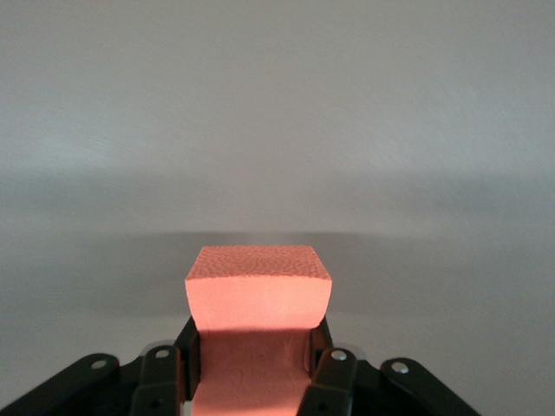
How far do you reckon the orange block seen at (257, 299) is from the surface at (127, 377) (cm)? 5.1
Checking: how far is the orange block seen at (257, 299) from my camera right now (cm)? 12.9
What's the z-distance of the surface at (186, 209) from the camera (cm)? 26.1
